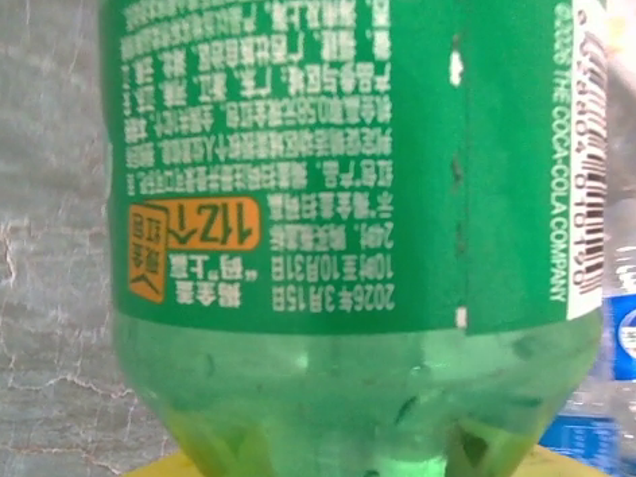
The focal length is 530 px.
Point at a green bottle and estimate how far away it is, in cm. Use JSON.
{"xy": [356, 125], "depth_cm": 5.4}
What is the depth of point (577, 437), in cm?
20.6
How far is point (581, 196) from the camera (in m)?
0.064
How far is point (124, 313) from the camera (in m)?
0.067
